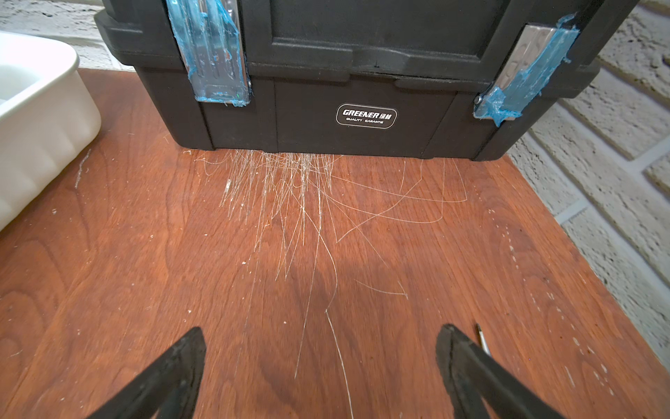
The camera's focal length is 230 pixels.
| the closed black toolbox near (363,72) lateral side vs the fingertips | right |
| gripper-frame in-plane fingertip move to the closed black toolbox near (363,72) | right 2.9 centimetres, up 9.3 centimetres |
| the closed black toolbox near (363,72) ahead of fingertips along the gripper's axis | 14.5 centimetres |
